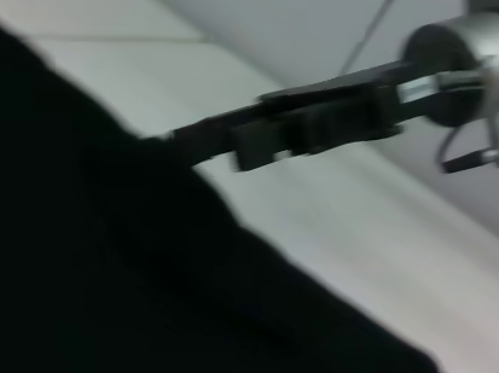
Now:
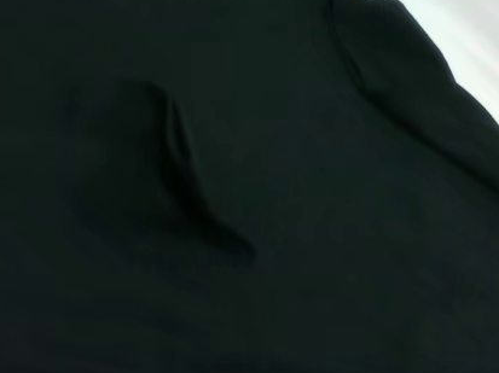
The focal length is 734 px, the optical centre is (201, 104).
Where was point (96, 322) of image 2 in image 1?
out of view
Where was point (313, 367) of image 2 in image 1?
out of view
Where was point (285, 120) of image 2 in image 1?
[41, 322]
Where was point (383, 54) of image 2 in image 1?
[165, 199]
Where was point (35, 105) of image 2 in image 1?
out of view
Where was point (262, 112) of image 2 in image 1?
[10, 320]
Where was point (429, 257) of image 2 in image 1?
out of view
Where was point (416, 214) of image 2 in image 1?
out of view
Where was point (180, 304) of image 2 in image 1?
out of view
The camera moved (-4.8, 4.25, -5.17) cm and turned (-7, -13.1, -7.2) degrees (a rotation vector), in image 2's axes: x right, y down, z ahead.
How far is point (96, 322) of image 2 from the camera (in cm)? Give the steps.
In image 1: out of view, so can't triangulate
Depth ~ 23.6 cm
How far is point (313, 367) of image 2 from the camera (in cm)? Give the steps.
In image 1: out of view, so can't triangulate
Depth ~ 27.2 cm
